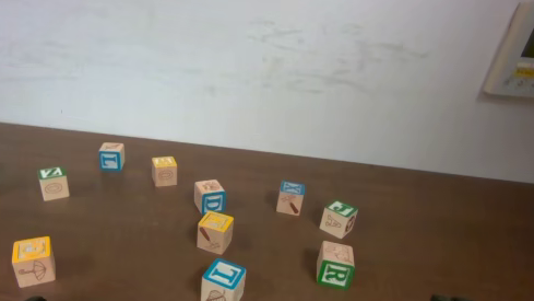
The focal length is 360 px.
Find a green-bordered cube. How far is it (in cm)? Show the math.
Pixel: (341, 212)
Endpoints: (333, 235), (343, 203)
Apparent size = sqrt((343 - 333)**2 + (235 - 203)**2) = 34 px
Actual size ~ 4.0 cm
Distance = focal length * actual size / apparent size = 360 * 4.0 / 34 = 42.4 cm
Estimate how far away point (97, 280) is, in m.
0.331
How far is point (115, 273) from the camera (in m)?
0.342
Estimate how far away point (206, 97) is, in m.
0.592
